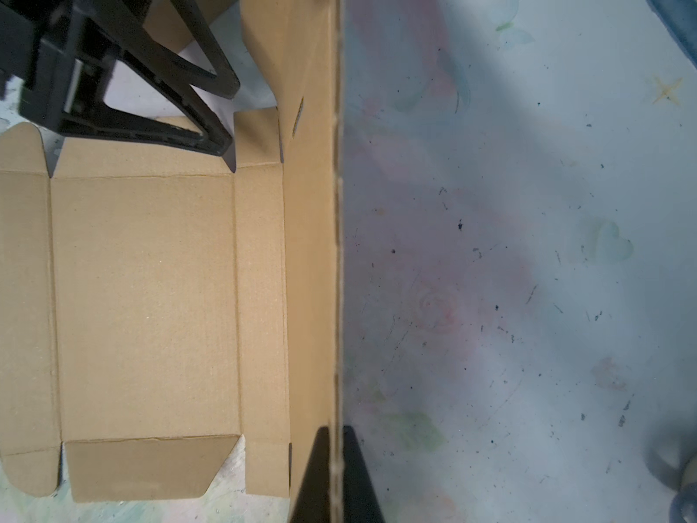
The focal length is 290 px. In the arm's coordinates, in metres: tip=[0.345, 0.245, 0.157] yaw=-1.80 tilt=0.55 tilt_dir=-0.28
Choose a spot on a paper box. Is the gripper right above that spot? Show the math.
Paper box: at (146, 307)
Spot straight below the gripper: (323, 357)
Gap right in the image: about -0.139 m
Gap up in the image: about 0.038 m
Image right, in the arm's axes = (cos(yaw), sin(yaw)) = (cos(-1.80), sin(-1.80)) = (-0.227, -0.974)
Image up, in the arm's axes = (-sin(yaw), cos(yaw)) = (0.974, -0.227)
Move = gap right * image right + gap up * image up = -0.139 * (-0.227, -0.974) + 0.038 * (0.974, -0.227) = (0.069, 0.127) m
Goal = tip + move = (0.345, 0.245) + (0.069, 0.127) = (0.414, 0.372) m
Length of the move = sqrt(0.069^2 + 0.127^2) = 0.145 m
Lined up (within 0.02 m)? 0.145 >= 0.02, so no
